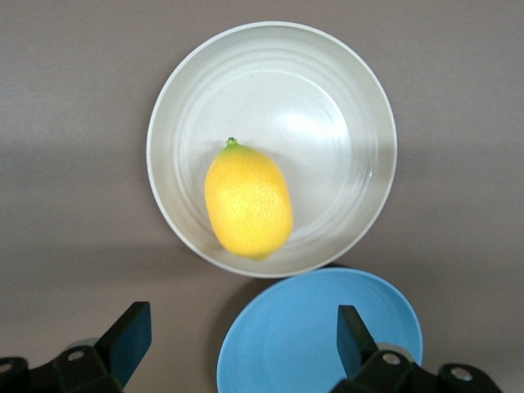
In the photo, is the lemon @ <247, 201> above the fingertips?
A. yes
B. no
A
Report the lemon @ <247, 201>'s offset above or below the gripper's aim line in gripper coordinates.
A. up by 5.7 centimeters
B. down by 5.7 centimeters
A
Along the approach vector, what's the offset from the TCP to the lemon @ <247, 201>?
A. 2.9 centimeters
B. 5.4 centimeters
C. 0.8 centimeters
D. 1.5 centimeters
B
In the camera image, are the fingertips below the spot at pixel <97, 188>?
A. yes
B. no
A
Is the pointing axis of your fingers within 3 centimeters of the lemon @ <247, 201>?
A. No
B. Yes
A
